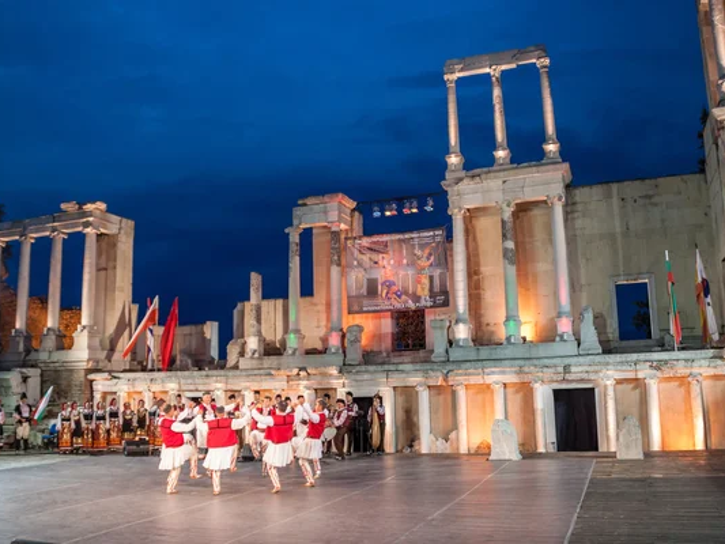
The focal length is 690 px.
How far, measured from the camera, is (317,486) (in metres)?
13.9

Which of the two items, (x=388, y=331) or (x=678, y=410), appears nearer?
(x=678, y=410)

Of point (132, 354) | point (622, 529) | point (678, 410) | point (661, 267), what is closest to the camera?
point (622, 529)

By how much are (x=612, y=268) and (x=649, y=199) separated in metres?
3.00

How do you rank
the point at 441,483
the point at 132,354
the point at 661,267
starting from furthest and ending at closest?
1. the point at 132,354
2. the point at 661,267
3. the point at 441,483

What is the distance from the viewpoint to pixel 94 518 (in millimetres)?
10834

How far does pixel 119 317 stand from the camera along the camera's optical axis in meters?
33.8

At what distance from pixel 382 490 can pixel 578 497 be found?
3.69m

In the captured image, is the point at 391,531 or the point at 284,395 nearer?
the point at 391,531

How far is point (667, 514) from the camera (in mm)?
8996

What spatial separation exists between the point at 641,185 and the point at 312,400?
15.1 metres

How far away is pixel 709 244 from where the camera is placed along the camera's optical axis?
25.4 m

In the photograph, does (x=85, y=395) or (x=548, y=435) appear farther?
(x=85, y=395)

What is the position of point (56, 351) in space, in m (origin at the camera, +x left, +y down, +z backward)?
(14.05, 3.66, -31.94)

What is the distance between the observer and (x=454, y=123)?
92.7 ft

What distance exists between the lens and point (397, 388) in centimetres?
2466

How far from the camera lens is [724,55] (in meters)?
21.5

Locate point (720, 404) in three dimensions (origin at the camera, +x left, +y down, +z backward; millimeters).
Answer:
(-11140, 4130, -21135)

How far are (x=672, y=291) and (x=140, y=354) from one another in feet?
79.5

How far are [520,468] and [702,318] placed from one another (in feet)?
35.4

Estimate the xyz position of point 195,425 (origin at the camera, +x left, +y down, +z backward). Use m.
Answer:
(3.36, 3.08, -13.91)

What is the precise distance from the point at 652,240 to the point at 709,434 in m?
8.18

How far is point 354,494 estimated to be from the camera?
40.9ft
